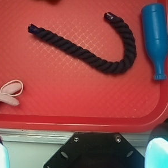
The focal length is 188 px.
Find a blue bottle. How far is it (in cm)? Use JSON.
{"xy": [154, 37], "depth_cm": 26.8}
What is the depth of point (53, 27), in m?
0.299
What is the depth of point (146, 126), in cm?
26.9
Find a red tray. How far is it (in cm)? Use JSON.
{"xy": [68, 105], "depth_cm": 28.7}
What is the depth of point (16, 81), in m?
0.291
